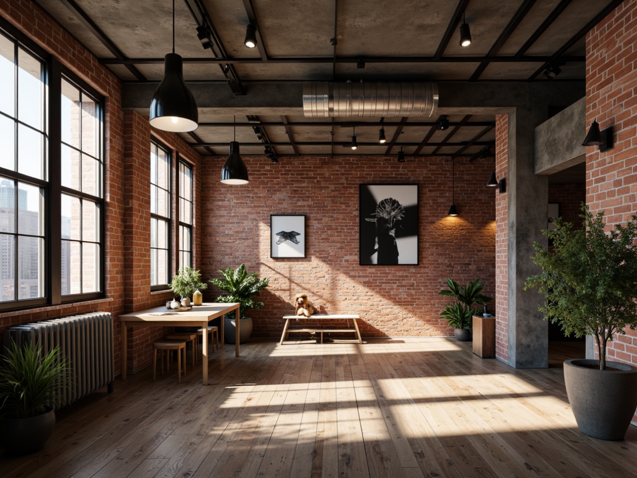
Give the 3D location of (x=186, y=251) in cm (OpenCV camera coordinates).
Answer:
(-244, 22, 790)

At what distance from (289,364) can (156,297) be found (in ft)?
7.03

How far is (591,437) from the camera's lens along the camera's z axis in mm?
3355

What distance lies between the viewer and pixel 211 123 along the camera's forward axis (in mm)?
6690

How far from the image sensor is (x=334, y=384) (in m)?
4.92

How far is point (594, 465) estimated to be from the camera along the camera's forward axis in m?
2.88

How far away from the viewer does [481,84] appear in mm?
5400

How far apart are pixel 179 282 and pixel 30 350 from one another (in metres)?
3.30

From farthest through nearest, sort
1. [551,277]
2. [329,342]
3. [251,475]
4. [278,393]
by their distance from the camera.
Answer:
[329,342] → [278,393] → [551,277] → [251,475]

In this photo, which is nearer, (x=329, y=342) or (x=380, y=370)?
(x=380, y=370)

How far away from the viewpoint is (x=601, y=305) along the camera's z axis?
10.6 feet

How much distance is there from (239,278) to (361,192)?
2902 mm

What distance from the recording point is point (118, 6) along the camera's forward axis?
3.83m

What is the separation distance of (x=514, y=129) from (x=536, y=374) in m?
3.11

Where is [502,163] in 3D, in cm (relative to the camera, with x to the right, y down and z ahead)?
(258, -106, 602)

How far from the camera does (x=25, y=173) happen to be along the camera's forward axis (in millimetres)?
3774

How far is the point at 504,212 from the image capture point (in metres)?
5.94

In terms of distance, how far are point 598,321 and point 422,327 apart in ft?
17.1

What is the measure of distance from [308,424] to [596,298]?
2.48 meters

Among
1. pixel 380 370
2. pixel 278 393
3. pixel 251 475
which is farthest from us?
pixel 380 370

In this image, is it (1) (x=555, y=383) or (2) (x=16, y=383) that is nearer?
(2) (x=16, y=383)

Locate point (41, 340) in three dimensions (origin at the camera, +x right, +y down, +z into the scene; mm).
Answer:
(-2225, 818, 3446)

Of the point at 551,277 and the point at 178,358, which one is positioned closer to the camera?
the point at 551,277
